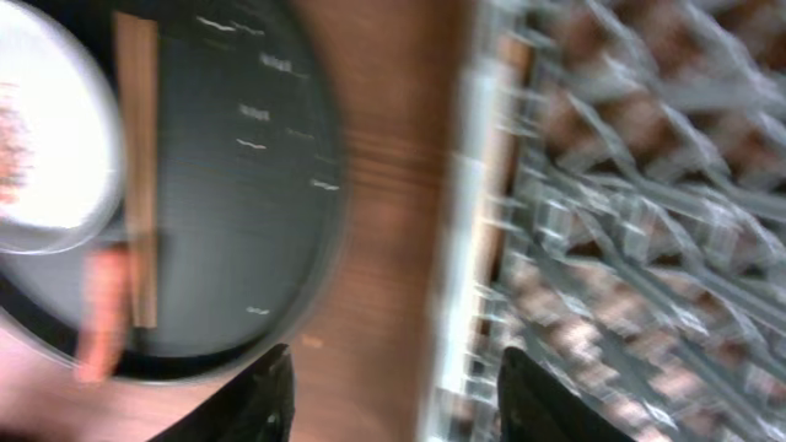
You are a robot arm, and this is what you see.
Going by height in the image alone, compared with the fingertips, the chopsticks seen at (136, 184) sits higher.
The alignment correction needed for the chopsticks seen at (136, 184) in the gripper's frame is 199 millimeters to the left and 32 millimeters down.
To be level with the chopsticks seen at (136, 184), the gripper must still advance 220 millimeters.
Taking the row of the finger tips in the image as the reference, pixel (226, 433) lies below it.
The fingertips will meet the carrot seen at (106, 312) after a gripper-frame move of 225 millimeters to the left, 124 millimeters down and 180 millimeters forward.
